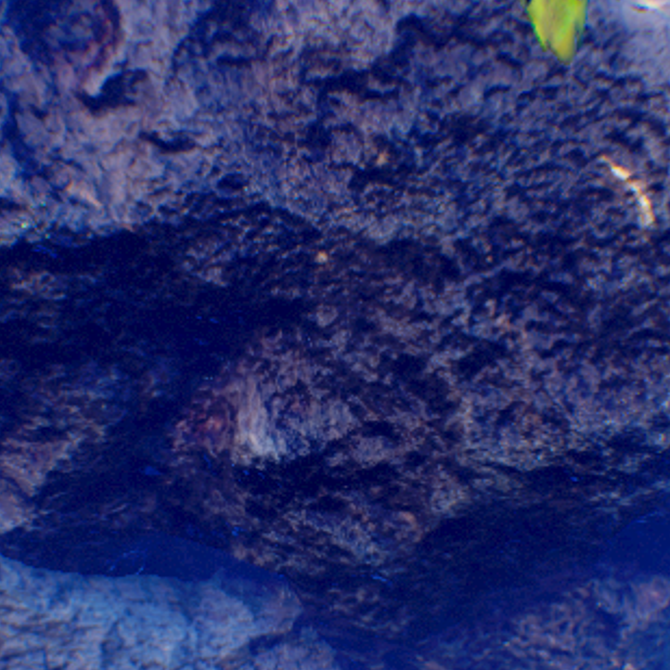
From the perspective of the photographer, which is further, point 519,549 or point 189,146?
point 519,549

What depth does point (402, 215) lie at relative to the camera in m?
4.14

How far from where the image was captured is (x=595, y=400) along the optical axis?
4114 mm

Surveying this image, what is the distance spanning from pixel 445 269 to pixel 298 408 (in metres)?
1.21

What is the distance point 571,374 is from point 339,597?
7.45ft

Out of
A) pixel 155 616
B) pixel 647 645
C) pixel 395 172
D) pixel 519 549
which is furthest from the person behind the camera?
pixel 647 645

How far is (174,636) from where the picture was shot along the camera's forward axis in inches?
203

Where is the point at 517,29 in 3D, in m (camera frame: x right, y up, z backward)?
(0.93, 1.53, -4.02)

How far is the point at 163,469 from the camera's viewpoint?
473cm

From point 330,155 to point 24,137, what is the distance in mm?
1731

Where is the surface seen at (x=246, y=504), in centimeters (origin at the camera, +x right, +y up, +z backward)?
(-61, -117, -456)

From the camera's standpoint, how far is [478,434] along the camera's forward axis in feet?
13.8

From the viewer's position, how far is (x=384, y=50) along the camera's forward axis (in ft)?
13.3

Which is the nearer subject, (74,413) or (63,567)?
(74,413)

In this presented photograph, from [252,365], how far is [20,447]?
1.68 meters

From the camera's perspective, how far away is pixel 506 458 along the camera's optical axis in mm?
4200

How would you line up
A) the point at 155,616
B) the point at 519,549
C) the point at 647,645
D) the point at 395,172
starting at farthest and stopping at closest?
1. the point at 647,645
2. the point at 155,616
3. the point at 519,549
4. the point at 395,172

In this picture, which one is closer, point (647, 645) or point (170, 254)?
point (170, 254)

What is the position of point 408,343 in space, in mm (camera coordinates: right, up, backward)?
(435, -89, -4280)

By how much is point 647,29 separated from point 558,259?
1199 mm

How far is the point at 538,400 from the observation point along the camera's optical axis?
414cm

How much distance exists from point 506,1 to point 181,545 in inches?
176

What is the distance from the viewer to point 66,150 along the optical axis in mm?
4121
